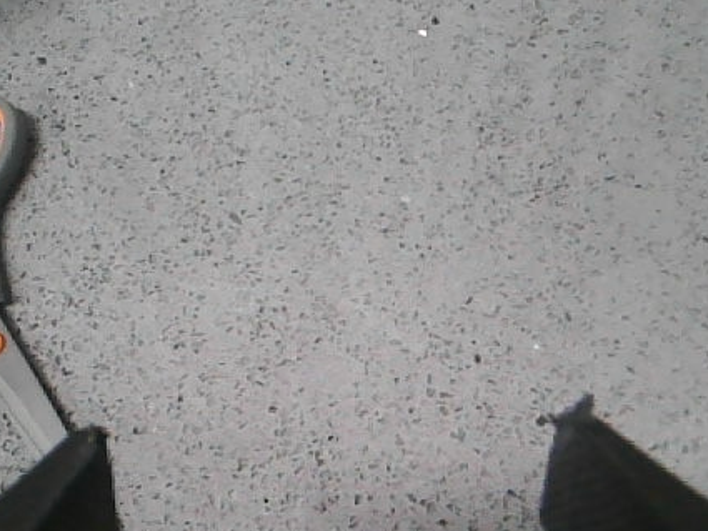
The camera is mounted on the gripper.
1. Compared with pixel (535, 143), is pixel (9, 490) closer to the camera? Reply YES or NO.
YES
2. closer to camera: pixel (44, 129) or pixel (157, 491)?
pixel (157, 491)
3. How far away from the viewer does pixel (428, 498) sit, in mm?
about 242 mm
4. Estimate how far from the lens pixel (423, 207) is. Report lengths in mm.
about 295 mm
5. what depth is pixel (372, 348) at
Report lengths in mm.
about 267 mm
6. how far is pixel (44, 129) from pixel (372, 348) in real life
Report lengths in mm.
about 164 mm
